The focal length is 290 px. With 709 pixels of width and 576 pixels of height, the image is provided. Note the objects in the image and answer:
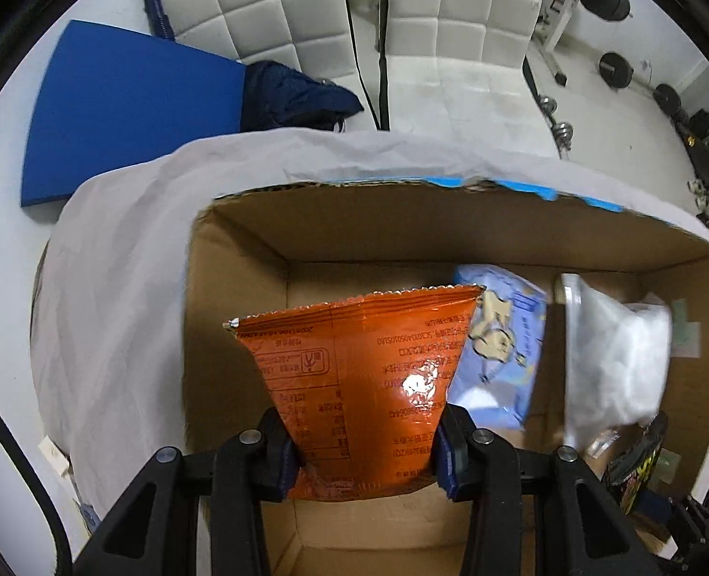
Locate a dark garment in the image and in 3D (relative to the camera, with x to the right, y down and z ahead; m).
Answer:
(296, 96), at (-0.122, -0.395, 0.499)

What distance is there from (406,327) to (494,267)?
0.359 feet

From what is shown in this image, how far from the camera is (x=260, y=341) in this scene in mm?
78

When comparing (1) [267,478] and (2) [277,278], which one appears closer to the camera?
(1) [267,478]

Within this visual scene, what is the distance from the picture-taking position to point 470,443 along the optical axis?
70mm

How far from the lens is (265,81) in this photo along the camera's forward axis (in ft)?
1.570

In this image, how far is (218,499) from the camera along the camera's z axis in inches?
1.93

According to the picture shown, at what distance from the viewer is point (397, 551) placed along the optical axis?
0.538 ft

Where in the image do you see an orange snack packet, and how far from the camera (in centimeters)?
[362, 362], 7.7 centimeters

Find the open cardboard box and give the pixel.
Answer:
(239, 310)

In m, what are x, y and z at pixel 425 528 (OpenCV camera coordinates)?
(0.055, 0.191, 0.170)

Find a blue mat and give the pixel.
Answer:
(124, 110)

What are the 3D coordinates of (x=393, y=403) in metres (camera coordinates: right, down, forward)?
(0.011, 0.032, 0.077)

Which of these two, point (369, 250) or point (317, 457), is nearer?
point (317, 457)

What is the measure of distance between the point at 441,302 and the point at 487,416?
0.118 metres

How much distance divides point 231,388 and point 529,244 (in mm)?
176

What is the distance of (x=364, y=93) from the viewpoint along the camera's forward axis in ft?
1.884

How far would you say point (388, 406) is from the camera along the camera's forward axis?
77mm

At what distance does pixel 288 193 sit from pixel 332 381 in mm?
68

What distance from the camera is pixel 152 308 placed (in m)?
0.200

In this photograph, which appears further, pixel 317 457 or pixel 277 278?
pixel 277 278
